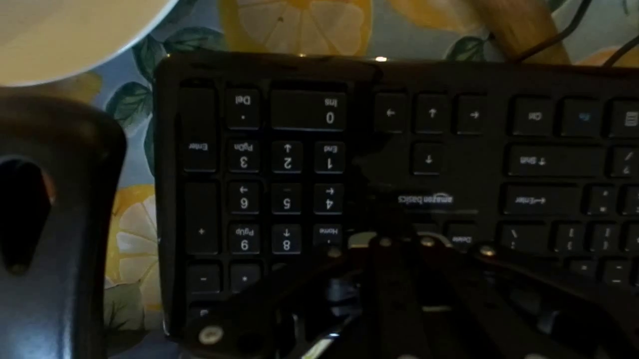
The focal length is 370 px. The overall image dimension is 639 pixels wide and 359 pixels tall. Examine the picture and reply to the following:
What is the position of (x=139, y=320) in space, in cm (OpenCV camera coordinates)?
(-11.2, 8.6, 22.6)

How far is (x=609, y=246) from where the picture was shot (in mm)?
184

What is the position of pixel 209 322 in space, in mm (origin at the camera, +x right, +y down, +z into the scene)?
(-27, 34, 89)

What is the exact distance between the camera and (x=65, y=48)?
16.8cm

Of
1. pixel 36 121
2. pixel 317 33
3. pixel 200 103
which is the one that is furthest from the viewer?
pixel 317 33

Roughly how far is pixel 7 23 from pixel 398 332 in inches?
8.49

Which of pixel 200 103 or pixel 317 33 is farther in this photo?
pixel 317 33

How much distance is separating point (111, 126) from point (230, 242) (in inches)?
3.36

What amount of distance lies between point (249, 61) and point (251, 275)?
9.9cm

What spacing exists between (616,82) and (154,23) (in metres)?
0.211

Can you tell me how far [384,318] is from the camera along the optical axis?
0.270 ft

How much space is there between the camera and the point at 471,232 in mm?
176

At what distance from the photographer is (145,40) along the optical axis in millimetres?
186

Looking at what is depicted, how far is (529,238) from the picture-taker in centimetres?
18.0

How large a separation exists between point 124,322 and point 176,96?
153 millimetres

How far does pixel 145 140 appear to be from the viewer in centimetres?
20.1

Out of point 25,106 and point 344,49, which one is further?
point 344,49

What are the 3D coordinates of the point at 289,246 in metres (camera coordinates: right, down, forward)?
(-0.015, 0.031, 0.173)

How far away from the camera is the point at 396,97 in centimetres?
16.3

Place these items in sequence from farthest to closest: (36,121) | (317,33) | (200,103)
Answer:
(317,33)
(200,103)
(36,121)

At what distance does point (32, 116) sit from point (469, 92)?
15.9 centimetres

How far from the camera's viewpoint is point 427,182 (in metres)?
0.172
